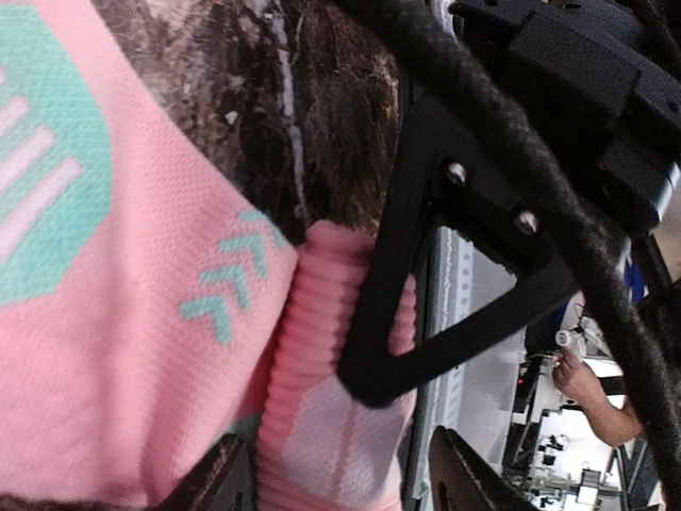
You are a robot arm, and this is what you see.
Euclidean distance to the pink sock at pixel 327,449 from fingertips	0.3 in.
